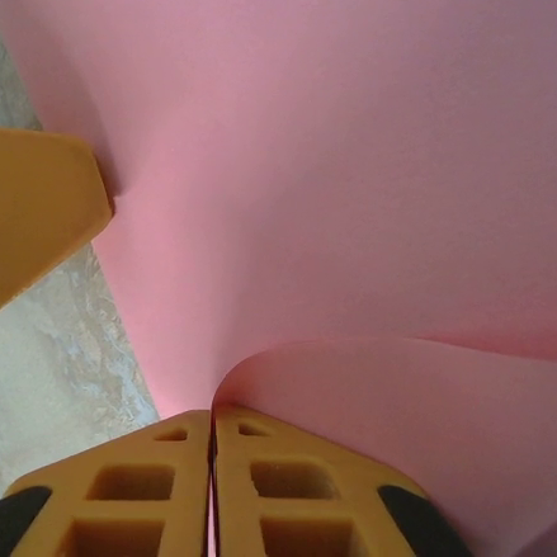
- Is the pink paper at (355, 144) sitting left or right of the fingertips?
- Right
